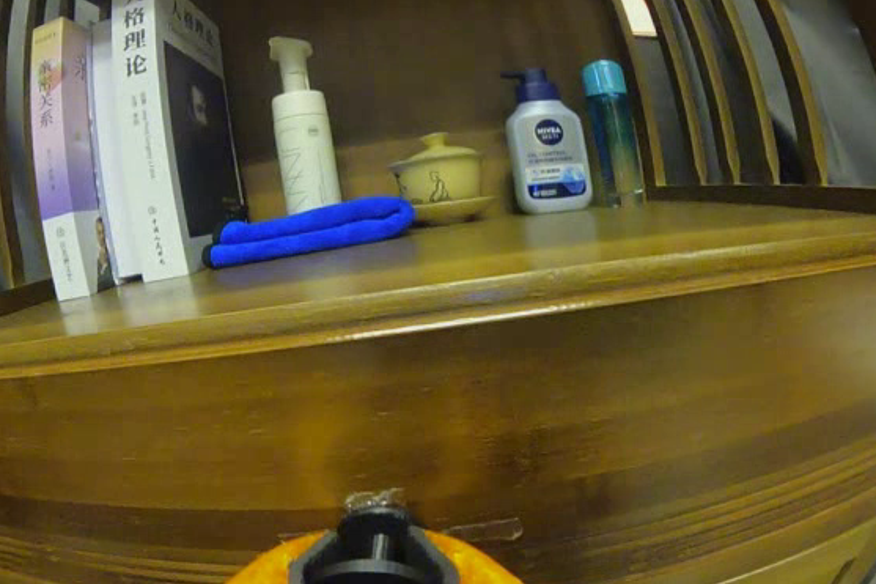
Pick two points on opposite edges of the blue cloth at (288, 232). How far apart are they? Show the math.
Actual size ≈ 13.5 cm
Edges: (209, 247), (413, 211)
Size in the image = √((413 − 209)² + (247 − 211)²) = 207 px
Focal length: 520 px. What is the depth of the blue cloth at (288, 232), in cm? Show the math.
Distance = focal length × actual size ÷ size in the image = 520 × 13.5 ÷ 207 = 33.9 cm
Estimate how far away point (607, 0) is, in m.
0.380
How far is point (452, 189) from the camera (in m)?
0.381
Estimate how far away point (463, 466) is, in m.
0.140
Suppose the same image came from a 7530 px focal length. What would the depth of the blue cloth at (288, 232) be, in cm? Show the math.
Distance = focal length × actual size ÷ size in the image = 7530 × 13.5 ÷ 207 = 491.1 cm
